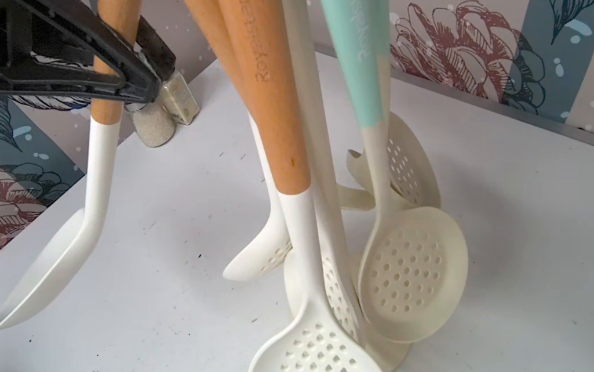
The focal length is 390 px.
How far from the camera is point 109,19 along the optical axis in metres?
0.173

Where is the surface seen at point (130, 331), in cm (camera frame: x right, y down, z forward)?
(-21.4, 17.4, 49.2)

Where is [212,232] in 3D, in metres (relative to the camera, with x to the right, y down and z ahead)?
(-0.121, 0.062, 0.554)

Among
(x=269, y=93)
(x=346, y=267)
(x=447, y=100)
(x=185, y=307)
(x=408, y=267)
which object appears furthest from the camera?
(x=447, y=100)

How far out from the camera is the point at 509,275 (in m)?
0.432

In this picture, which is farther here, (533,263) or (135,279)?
(135,279)

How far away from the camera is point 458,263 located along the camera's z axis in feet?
1.027

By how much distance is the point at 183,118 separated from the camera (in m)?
0.693

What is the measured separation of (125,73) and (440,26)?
544mm

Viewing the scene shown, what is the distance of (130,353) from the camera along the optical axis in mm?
475

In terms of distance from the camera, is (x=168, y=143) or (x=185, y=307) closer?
(x=185, y=307)

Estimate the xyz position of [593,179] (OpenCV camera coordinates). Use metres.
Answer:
(0.351, -0.007, 0.476)

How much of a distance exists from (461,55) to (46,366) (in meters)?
0.709

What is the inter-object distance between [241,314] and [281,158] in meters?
0.350

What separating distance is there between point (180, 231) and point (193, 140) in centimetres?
17.5

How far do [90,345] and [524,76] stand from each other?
0.678 meters

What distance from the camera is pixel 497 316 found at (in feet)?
1.349

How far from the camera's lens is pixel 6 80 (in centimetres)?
17.1

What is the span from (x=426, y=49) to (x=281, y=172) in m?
0.554

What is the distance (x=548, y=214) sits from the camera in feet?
1.522

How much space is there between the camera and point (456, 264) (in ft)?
1.026

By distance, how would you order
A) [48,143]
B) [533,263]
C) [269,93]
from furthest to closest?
[48,143], [533,263], [269,93]

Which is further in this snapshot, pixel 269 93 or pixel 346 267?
pixel 346 267
